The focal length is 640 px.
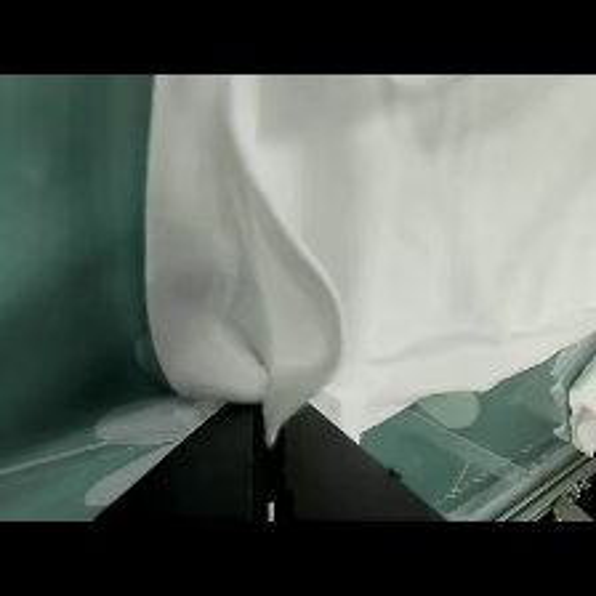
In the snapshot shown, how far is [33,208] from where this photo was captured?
0.350 ft

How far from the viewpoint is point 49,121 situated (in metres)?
0.101

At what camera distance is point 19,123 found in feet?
0.323

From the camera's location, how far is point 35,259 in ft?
0.367

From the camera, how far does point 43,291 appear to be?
0.116 meters
